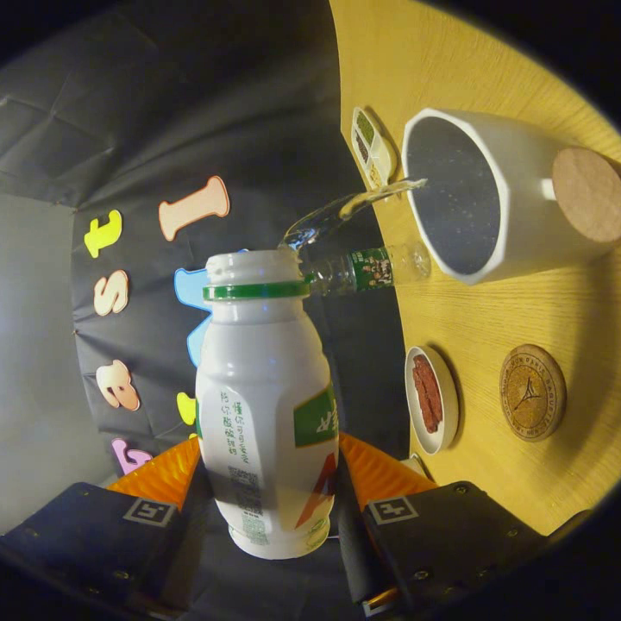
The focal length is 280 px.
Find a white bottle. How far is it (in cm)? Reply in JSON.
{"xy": [265, 406], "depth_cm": 8.2}
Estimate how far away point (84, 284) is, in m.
0.97
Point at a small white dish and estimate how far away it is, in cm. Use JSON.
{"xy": [431, 398], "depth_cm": 35.4}
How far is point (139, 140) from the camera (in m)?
0.66
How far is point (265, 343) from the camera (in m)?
0.09
